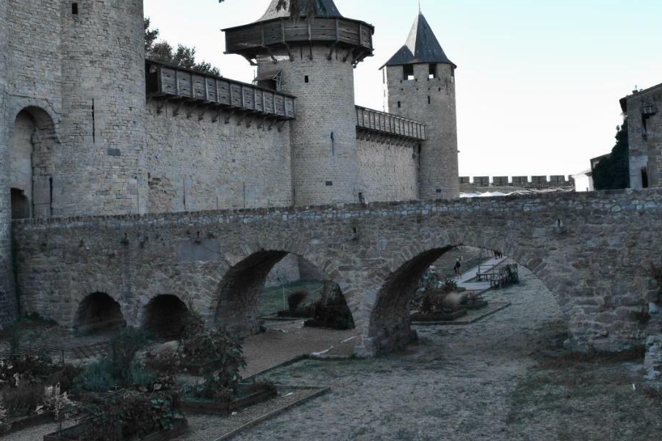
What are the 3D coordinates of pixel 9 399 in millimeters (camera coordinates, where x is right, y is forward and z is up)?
(-4698, 11093, -2605)

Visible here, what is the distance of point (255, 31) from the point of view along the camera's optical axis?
29.4 meters

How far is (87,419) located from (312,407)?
3164mm

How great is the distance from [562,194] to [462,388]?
387 cm

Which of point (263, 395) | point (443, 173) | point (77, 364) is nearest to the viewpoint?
point (263, 395)

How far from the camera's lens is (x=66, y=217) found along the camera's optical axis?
60.6 feet

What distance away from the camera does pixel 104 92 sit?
68.1 ft

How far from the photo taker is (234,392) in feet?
36.8

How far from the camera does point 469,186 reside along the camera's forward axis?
49591mm

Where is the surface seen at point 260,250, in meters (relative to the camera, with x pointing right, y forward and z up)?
(-1.46, 15.53, -0.61)

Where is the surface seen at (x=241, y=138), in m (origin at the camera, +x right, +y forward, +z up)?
(-3.30, 27.74, 3.03)

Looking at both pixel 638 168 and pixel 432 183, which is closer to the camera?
pixel 638 168

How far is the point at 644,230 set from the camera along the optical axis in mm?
12347

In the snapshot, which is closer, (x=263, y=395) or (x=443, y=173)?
(x=263, y=395)

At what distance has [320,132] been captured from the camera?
1189 inches

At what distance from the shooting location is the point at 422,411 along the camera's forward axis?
1044 cm

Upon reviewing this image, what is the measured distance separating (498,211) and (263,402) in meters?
5.23

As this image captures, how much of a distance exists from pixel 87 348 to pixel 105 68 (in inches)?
319

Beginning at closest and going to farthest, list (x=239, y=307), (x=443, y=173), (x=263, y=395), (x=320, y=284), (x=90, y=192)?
(x=263, y=395) < (x=239, y=307) < (x=90, y=192) < (x=320, y=284) < (x=443, y=173)

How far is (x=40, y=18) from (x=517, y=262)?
1440 cm

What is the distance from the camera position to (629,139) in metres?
23.8

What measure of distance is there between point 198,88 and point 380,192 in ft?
45.1

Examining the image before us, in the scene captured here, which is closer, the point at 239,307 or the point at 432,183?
the point at 239,307
